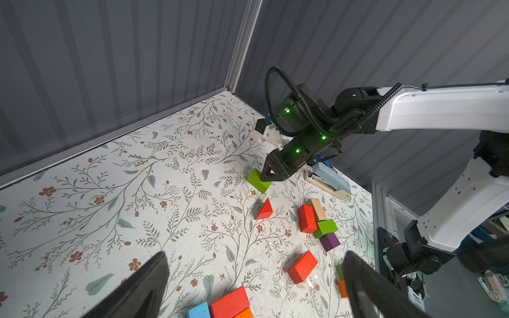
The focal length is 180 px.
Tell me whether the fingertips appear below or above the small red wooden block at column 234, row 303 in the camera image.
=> above
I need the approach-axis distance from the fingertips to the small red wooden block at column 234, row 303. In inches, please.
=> about 3.7 inches
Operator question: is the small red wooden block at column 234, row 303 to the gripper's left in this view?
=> yes
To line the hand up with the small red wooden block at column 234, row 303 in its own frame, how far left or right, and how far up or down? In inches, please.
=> left: 1.3 inches, then down: 9.1 inches
